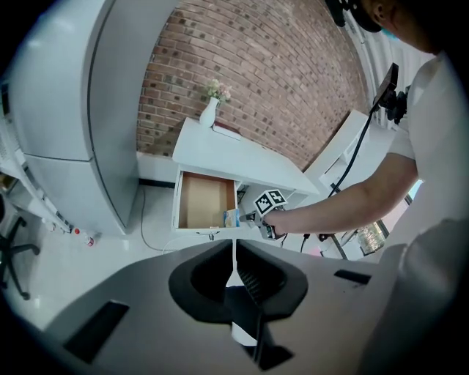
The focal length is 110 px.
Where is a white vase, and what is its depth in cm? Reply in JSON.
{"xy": [207, 117], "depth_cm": 72.1}
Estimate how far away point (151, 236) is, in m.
0.742
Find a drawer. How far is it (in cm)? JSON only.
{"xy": [202, 197], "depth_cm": 62.1}
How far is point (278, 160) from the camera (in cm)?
109.3
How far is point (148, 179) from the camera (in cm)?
99.6
